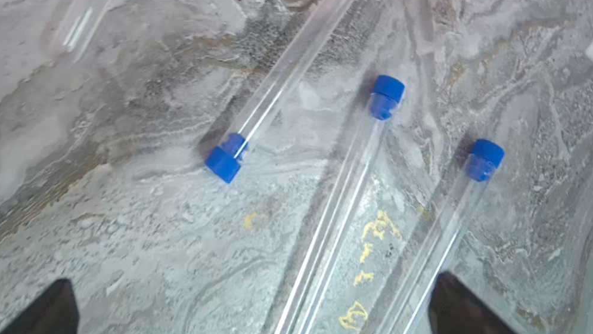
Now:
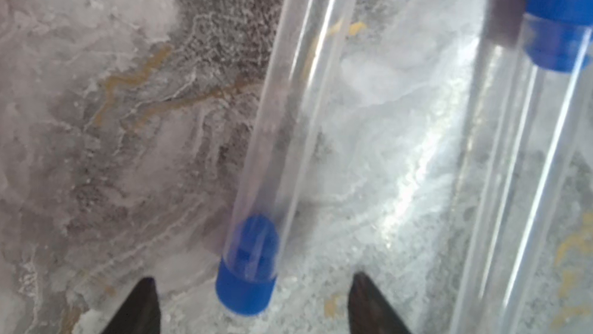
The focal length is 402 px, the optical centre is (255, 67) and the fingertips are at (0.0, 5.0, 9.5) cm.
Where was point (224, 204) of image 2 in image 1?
[220, 127]
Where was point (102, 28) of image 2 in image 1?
[209, 15]
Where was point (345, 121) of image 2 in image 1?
[292, 111]
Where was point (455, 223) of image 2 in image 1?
[323, 190]
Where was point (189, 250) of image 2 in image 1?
[188, 147]
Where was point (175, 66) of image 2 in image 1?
[231, 48]
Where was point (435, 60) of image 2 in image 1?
[335, 101]
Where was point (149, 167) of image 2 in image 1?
[194, 89]
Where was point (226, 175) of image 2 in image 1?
[229, 112]
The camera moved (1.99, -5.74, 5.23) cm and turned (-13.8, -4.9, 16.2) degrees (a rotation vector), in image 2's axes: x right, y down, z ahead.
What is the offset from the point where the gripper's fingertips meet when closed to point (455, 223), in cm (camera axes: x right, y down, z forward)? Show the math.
In image 1: (323, 190)
Lens distortion: small
With the camera's turn undone = (323, 190) rotated by (13.8, 4.9, -16.2) degrees = (373, 64)
Disparity in y = 64 - 223 = -159 px
Pixels from centre = 64 - 67 = -3 px
Depth = (focal length × move down - pixels from centre × move ahead) / disparity = (402 × (-5.74) - (-3) × 5.23) / (-159) = (-2307.48 - (-15.69)) / (-159) = -2291.79 / (-159) = 14.4 cm
Right of the camera ≈ 7.2 cm
Down from the camera ≈ 5.2 cm
Offset = (right, down, depth) - fingertips = (7.2, 5.2, 14.4) - (0.0, 5.0, 9.5) = (7.2, 0.2, 4.9) cm
Would the fingertips close on that exact spot? no
